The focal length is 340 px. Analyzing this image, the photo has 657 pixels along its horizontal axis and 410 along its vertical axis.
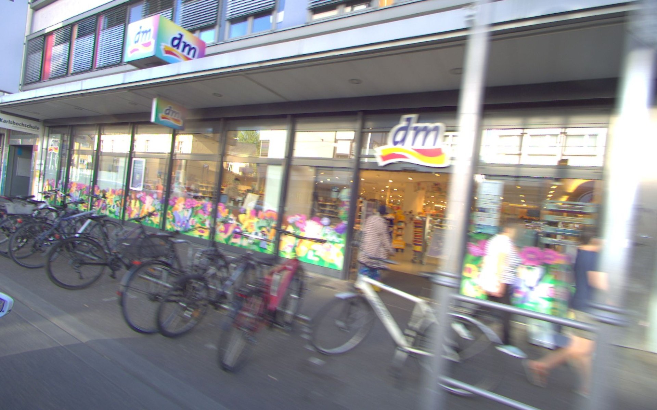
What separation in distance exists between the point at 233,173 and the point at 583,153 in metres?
17.9

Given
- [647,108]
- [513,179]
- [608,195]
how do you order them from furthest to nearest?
[513,179] > [608,195] > [647,108]

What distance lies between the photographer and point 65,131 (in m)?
13.1

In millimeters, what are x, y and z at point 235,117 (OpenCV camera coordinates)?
(-2301, -2257, 8200)

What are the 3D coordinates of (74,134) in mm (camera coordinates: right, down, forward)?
(-9603, -2882, 12696)

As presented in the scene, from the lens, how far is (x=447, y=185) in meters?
12.1

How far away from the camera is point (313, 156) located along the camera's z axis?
8145mm

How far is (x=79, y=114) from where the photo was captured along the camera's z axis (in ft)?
37.7

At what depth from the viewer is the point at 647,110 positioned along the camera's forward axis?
1732mm

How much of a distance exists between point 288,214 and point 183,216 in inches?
136

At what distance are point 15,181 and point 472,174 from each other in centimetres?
2148

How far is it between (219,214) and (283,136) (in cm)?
255

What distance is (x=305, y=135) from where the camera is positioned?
781cm

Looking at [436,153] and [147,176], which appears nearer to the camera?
[436,153]

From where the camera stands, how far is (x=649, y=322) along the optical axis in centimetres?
426

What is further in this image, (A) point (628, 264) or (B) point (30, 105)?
(B) point (30, 105)

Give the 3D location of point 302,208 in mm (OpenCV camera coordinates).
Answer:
(-655, -129, 8023)

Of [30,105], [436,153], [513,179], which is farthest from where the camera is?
[30,105]

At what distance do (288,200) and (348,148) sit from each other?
238 cm

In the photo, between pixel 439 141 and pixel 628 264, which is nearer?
pixel 628 264

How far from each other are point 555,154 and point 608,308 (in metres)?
4.83

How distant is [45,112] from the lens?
1202 cm

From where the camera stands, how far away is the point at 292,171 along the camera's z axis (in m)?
7.53
